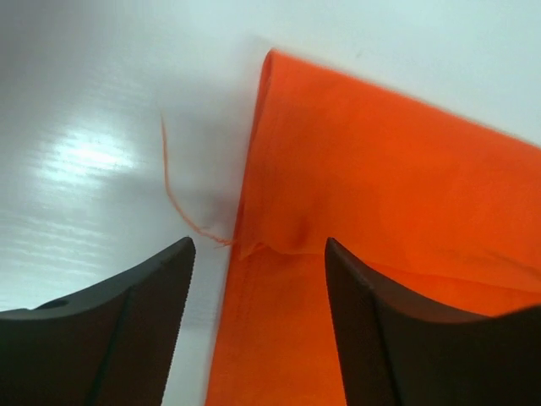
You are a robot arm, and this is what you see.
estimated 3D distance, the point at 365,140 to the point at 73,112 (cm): 16.2
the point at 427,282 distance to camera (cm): 24.2
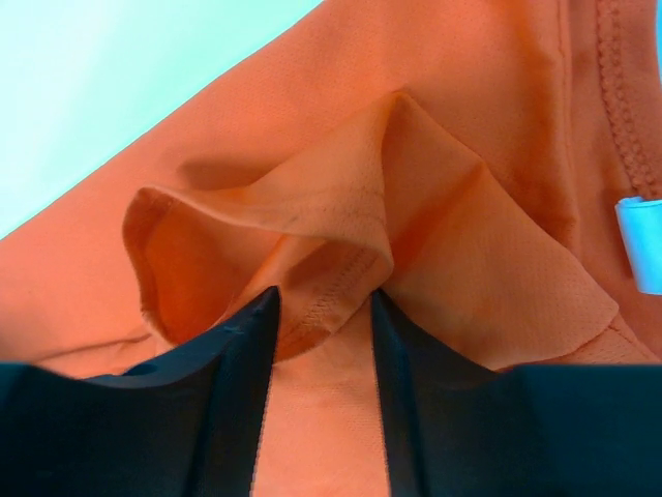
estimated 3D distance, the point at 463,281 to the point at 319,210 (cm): 4.8
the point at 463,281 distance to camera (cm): 12.2
